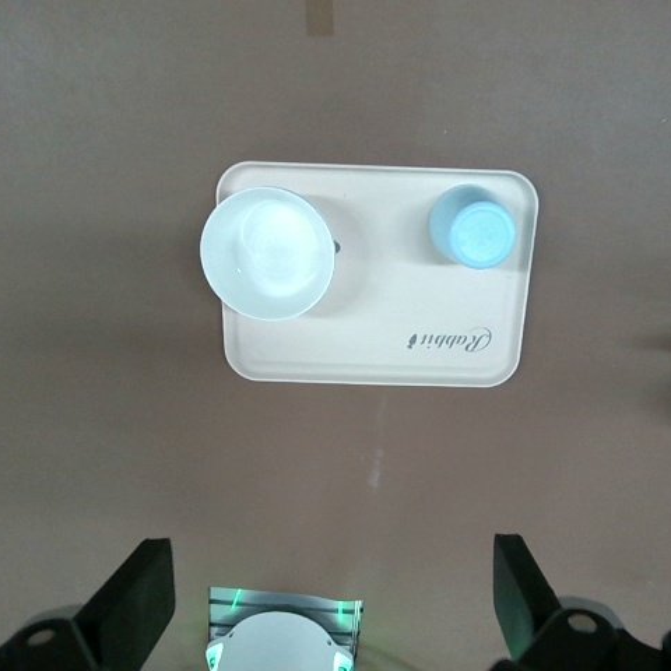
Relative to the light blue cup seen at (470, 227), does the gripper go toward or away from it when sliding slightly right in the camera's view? toward
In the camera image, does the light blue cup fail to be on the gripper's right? no
